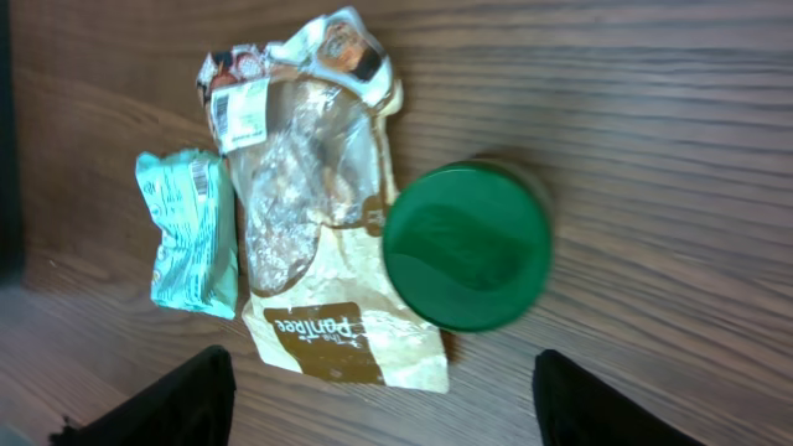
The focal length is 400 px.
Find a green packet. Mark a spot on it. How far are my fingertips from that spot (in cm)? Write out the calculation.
Where the fingertips would meet: pixel (392, 368), depth ≈ 9.5 cm
Green packet: pixel (182, 180), depth ≈ 28.3 cm
Forward = object depth − fingertip depth = 28.3 − 9.5 = 18.8 cm
Right of the fingertips ≈ -14.9 cm
Down from the fingertips ≈ -6.4 cm
Total distance = √(forward² + right² + down²) = √(18.8² + (-14.9)² + (-6.4)²) = 24.8 cm
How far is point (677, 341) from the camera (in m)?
0.205
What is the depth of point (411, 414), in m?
0.272
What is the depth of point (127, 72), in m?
0.318
